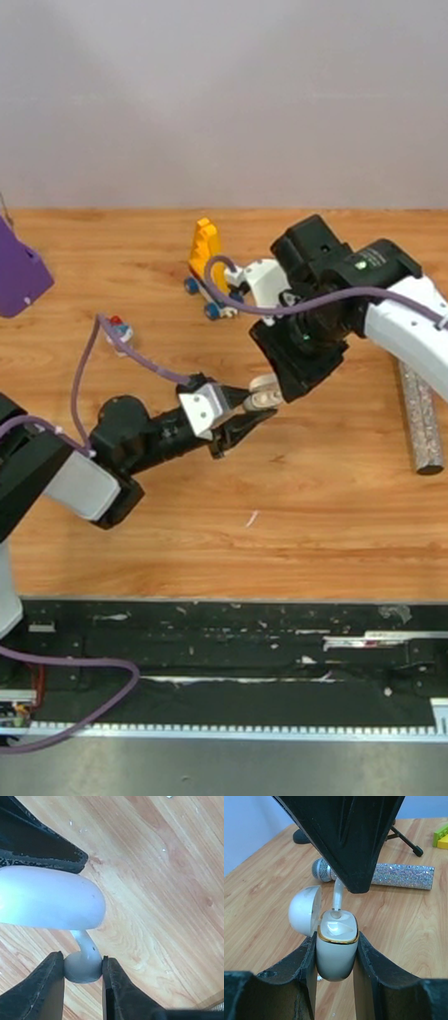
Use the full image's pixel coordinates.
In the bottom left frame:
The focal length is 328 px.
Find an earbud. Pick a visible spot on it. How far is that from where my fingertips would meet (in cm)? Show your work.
Where the fingertips would meet: pixel (82, 961), depth ≈ 14.9 cm
Earbud: pixel (84, 963), depth ≈ 14.3 cm
Forward = object depth - fingertip depth = 14.3 - 14.9 = -0.6 cm
Right of the fingertips ≈ 0.1 cm
Down from the fingertips ≈ 0.0 cm
Total distance = sqrt(forward^2 + right^2 + down^2) = sqrt((-0.6)^2 + 0.1^2 + 0.0^2) = 0.6 cm
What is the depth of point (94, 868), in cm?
29.5
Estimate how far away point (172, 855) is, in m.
0.28
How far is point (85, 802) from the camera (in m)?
0.27
